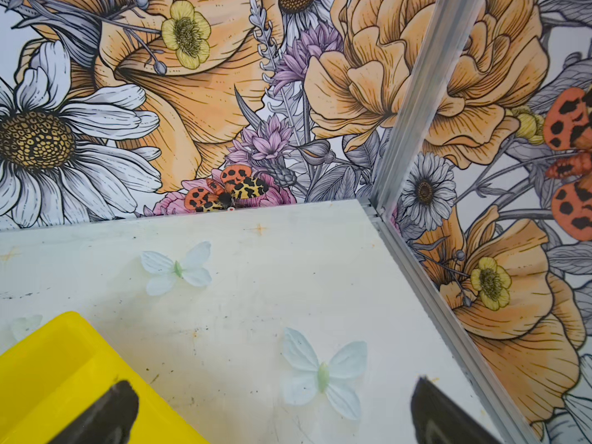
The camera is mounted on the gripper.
**Question:** Which is closer to the camera if you compare the surface at (x=248, y=92) and the surface at (x=365, y=425)?
a: the surface at (x=248, y=92) b: the surface at (x=365, y=425)
**Answer:** b: the surface at (x=365, y=425)

**Question:** Which is closer to the camera if you compare the surface at (x=299, y=240) and the surface at (x=572, y=259)?
a: the surface at (x=299, y=240) b: the surface at (x=572, y=259)
**Answer:** b: the surface at (x=572, y=259)

**Question:** Which is closer to the camera if you compare the surface at (x=455, y=81) and the surface at (x=297, y=425)?
a: the surface at (x=297, y=425) b: the surface at (x=455, y=81)
**Answer:** a: the surface at (x=297, y=425)

**Question:** is the camera less than 100 mm away from the surface at (x=174, y=375)
a: Yes b: No
**Answer:** b: No

